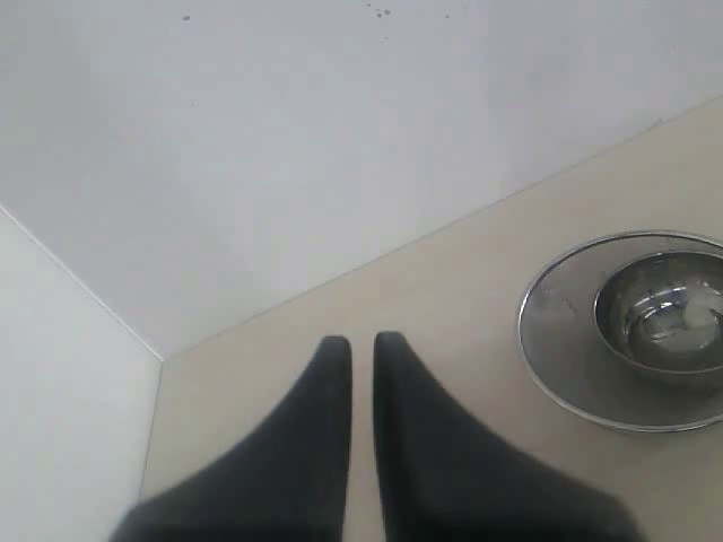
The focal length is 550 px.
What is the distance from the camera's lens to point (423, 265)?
2.406 ft

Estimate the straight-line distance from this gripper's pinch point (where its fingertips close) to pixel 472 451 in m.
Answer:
0.053

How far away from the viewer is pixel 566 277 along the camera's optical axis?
551 mm

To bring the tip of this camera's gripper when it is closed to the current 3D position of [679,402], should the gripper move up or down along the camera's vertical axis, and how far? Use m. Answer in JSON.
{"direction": "down", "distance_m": 0.091}

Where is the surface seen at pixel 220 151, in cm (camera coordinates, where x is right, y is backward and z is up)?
(-16.6, -66.9, 11.3)

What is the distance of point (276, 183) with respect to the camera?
0.705 m

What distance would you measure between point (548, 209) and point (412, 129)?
20.0cm

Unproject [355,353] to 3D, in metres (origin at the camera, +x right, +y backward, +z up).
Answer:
(-0.004, -0.668, -0.130)

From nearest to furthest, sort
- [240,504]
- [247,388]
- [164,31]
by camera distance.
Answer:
[240,504]
[164,31]
[247,388]

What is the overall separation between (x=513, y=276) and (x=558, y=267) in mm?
101

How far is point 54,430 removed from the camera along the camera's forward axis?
1.991ft

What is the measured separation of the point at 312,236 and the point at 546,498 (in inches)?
27.87

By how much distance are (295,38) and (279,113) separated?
0.282ft

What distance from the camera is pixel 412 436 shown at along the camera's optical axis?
0.073m

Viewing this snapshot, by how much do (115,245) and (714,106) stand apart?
78.0 centimetres

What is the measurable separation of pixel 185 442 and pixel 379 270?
32.7cm

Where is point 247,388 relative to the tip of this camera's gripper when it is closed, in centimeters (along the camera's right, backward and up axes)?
(-14.2, -58.7, -15.0)

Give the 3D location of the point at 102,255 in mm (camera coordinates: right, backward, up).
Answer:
(-332, -724, -13)

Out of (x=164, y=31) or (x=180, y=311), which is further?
(x=180, y=311)

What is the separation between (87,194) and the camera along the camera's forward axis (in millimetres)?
674

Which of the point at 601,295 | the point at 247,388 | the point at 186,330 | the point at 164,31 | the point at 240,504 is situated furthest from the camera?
the point at 186,330

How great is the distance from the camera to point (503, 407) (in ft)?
1.741

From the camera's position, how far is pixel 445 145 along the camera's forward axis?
712 mm

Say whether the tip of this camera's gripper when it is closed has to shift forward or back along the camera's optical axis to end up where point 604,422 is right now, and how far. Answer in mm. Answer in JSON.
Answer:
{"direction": "forward", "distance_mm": 293}

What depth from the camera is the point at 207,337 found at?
2.714 feet

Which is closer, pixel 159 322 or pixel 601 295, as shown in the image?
pixel 601 295

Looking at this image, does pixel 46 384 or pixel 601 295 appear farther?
pixel 46 384
